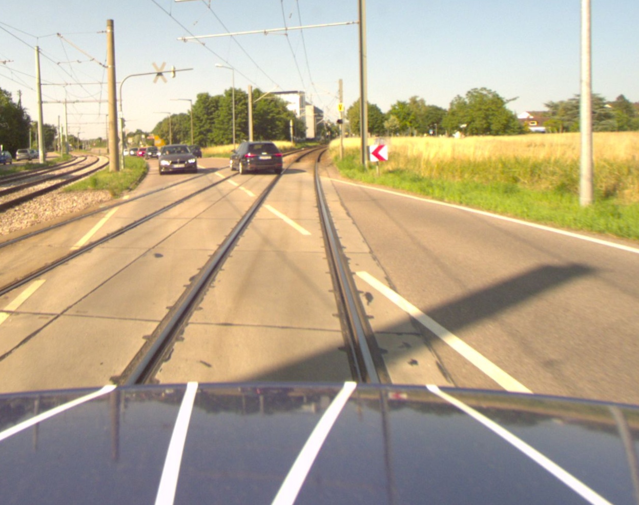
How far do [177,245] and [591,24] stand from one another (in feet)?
24.3

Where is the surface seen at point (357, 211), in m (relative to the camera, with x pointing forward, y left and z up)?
(10.22, -0.68, 0.87)

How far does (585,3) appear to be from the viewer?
810 centimetres

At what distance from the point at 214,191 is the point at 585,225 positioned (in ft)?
29.9

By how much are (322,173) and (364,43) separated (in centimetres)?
543

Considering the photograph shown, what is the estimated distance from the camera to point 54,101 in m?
36.6

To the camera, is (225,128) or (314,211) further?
(225,128)

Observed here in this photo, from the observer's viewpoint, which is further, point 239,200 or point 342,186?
point 342,186

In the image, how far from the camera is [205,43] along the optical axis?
731 inches

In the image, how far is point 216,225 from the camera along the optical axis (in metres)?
8.61

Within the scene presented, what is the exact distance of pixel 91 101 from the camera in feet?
124

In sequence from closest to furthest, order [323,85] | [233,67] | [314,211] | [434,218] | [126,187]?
[434,218], [314,211], [126,187], [233,67], [323,85]

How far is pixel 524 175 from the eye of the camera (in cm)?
1188

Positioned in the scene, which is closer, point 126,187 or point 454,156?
point 126,187

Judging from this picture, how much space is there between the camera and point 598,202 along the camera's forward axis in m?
8.89

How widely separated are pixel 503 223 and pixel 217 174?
45.4 feet

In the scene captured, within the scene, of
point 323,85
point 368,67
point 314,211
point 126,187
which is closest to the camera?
point 314,211

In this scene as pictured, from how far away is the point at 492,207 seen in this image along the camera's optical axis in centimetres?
955

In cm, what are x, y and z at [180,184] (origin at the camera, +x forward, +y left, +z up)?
(1672, 520, 238)

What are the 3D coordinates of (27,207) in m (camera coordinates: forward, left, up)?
(12.03, 8.42, 1.08)

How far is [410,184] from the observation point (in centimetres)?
1332

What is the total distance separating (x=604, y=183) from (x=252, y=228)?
6654 mm

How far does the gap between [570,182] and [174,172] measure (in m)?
14.9
